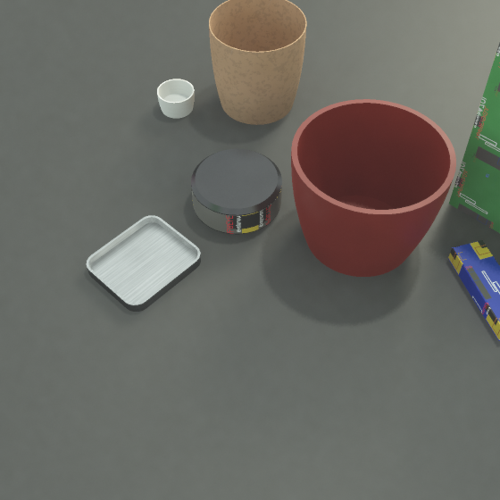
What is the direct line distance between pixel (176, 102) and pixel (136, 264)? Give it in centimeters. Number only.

20

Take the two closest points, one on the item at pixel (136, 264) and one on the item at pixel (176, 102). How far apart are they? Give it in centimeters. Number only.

14

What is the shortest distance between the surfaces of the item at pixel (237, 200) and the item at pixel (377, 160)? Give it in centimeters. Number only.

2

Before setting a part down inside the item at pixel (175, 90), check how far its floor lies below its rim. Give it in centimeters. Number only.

2

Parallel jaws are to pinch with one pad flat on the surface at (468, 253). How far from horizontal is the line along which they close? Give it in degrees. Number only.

90

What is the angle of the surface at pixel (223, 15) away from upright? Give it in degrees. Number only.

1

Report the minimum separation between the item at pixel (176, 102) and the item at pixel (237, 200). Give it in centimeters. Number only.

9

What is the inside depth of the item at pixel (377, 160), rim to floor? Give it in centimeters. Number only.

10

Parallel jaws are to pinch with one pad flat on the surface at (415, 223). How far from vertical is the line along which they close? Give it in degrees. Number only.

86

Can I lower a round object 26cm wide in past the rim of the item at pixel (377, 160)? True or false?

False.

